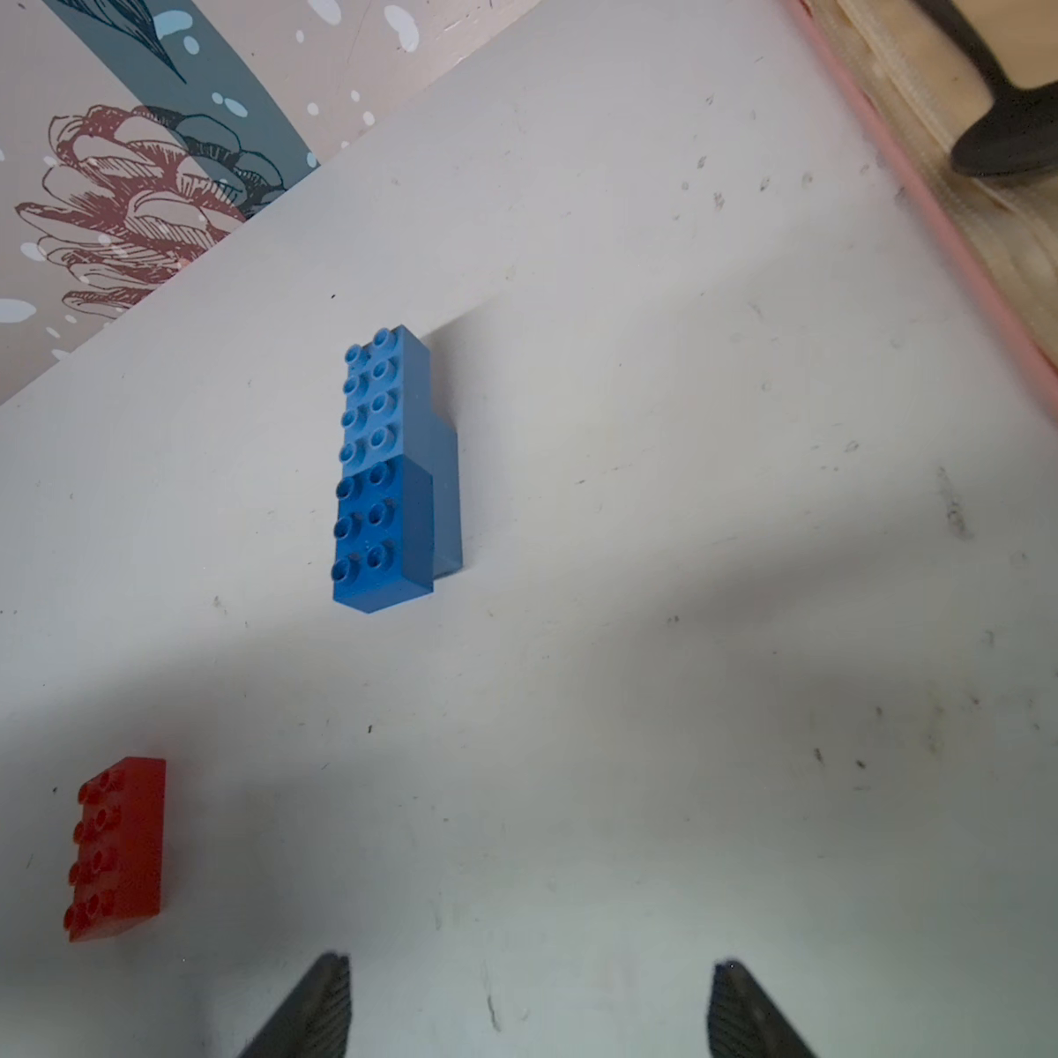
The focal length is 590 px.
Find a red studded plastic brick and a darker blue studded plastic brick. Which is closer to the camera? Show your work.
Red studded plastic brick: pixel (113, 872), depth ≈ 25.0 cm
Darker blue studded plastic brick: pixel (383, 526), depth ≈ 19.9 cm
Depths: 19.9 < 25.0
Closer to the camera: darker blue studded plastic brick
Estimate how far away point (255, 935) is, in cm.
23.1
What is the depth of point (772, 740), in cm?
15.9
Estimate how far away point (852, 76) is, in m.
0.190
